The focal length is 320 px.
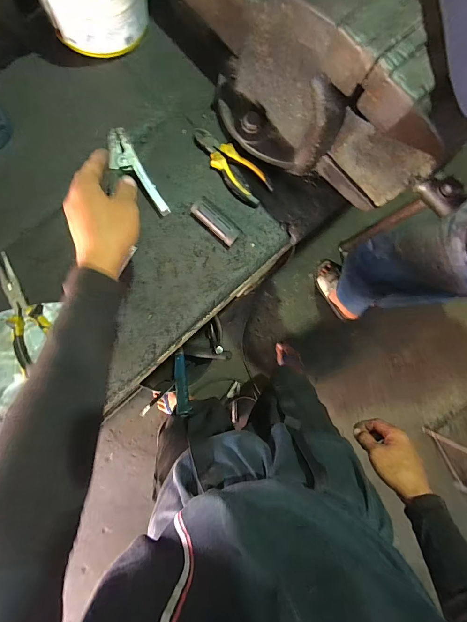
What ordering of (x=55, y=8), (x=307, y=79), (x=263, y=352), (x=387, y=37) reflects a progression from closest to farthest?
(x=387, y=37) < (x=307, y=79) < (x=55, y=8) < (x=263, y=352)

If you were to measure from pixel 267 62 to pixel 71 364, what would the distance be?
43.8cm

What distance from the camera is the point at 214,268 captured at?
1.703 ft

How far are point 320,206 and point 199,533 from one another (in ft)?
1.60

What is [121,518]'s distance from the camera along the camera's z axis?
4.409ft

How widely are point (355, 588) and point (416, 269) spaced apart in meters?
0.66

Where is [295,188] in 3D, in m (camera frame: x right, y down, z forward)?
(0.103, -0.211, 0.527)

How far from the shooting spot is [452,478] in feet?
4.69

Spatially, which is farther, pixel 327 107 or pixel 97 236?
pixel 327 107

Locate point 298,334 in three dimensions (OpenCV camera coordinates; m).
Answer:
(0.277, 0.088, 1.403)

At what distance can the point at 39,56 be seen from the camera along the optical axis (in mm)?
478

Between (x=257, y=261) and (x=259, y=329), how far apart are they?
87.2cm

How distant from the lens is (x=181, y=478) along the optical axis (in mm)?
481

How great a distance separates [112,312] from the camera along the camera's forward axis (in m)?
0.50

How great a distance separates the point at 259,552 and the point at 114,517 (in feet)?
4.33

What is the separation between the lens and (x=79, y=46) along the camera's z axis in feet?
1.61

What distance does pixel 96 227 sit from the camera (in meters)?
0.32

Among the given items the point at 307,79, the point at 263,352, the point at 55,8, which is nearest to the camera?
the point at 307,79

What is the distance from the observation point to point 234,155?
19.75 inches

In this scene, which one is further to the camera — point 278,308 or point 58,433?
point 278,308

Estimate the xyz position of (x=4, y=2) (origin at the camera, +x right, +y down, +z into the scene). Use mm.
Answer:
(-341, -462, 429)

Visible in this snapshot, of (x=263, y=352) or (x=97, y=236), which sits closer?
(x=97, y=236)

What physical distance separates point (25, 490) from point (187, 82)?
60.3 cm
